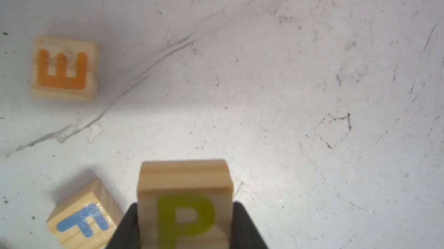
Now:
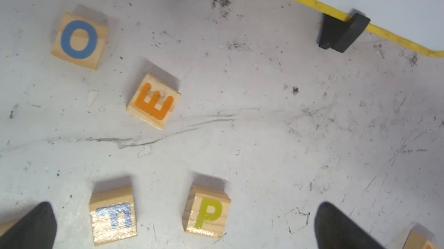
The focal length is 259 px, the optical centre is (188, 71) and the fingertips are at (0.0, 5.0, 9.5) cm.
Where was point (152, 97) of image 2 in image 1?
[57, 65]
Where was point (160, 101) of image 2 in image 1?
[70, 66]
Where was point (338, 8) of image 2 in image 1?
out of view
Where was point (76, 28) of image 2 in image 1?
out of view
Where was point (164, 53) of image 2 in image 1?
out of view
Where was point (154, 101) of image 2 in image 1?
[62, 69]
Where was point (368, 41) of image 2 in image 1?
out of view
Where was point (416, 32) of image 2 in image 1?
out of view
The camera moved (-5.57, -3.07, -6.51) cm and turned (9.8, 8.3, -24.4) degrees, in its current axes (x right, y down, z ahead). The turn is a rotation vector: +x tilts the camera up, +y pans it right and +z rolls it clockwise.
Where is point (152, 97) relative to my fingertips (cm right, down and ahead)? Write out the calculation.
Same point in image 1: (57, 65)
Lens distortion: small
With the camera's turn undone = (57, 65) rotated by (-9.8, -8.3, 24.4) degrees = (14, 43)
Shift in x = 14 − 152 = -138 px
Pixels from centre = 14 − 188 = -174 px
Depth = (focal length × move right − pixels from centre × move ahead) ÷ shift = (259 × (-5.57) − (-174) × (-6.51)) ÷ (-138) = (-1442.63 − 1132.74) ÷ (-138) = -2575.37 ÷ (-138) = 18.7 cm
Right of the camera = (x − centre x) × depth ÷ focal length = (152 − 188) × 18.7 ÷ 259 = -2.6 cm
Down from the camera = (y − centre y) × depth ÷ focal length = (97 − 71) × 18.7 ÷ 259 = 1.9 cm
Offset = (right, down, depth) − fingertips = (-2.6, 1.9, 18.7) − (0.0, 5.0, 9.5) = (-2.6, -3.1, 9.2) cm
Between the fingers? no
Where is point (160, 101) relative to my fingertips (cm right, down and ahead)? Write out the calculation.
Same point in image 1: (70, 66)
Lens distortion: small
With the camera's turn undone = (70, 66) rotated by (-9.8, -8.3, 24.4) degrees = (27, 50)
Shift in x = 27 − 160 = -133 px
Pixels from centre = 27 − 188 = -161 px
Depth = (focal length × move right − pixels from centre × move ahead) ÷ shift = (259 × (-5.57) − (-161) × (-6.51)) ÷ (-133) = (-1442.63 − 1048.11) ÷ (-133) = -2490.74 ÷ (-133) = 18.7 cm
Right of the camera ≈ -2.0 cm
Down from the camera ≈ 2.0 cm
Offset = (right, down, depth) − fingertips = (-2.0, 2.0, 18.7) − (0.0, 5.0, 9.5) = (-2.0, -3.0, 9.2) cm
Between the fingers? no
